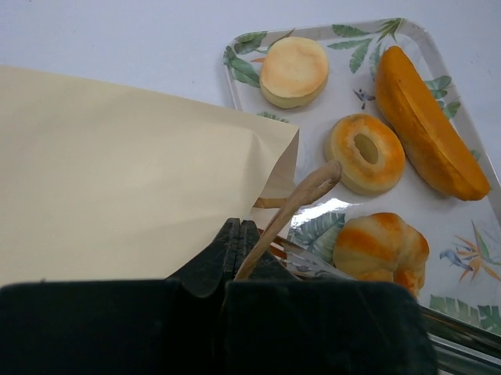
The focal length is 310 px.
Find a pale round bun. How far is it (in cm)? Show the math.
Location: (294, 70)
Edge pixels: (294, 37), (294, 106)
Span in pixels = 106 - 37 = 69 px
Actual span ~ 7.8 cm
Depth = focal length * actual span / span in pixels = 310 * 7.8 / 69 = 35.0 cm
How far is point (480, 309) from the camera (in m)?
0.347
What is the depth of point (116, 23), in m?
0.383
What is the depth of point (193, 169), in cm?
25.2
